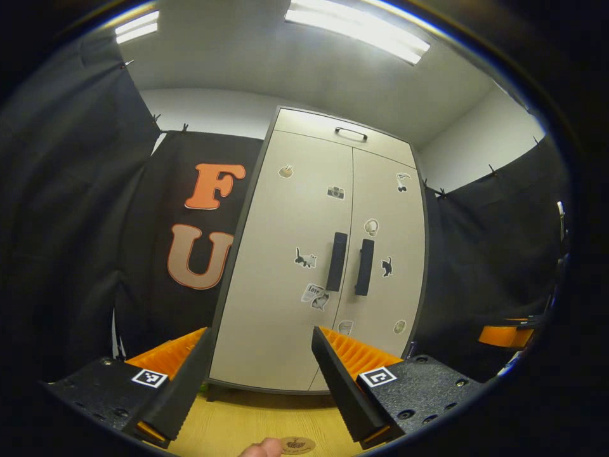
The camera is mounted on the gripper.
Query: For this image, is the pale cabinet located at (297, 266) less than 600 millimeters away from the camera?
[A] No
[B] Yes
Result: [B]
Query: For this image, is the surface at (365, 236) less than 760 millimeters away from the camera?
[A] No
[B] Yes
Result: [B]
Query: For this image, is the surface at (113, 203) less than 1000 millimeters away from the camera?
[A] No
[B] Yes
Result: [B]
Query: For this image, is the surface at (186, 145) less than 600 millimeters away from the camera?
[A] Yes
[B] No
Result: [B]
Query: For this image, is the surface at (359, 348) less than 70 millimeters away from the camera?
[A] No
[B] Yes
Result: [A]
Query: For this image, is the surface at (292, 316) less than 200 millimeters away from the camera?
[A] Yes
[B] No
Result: [B]
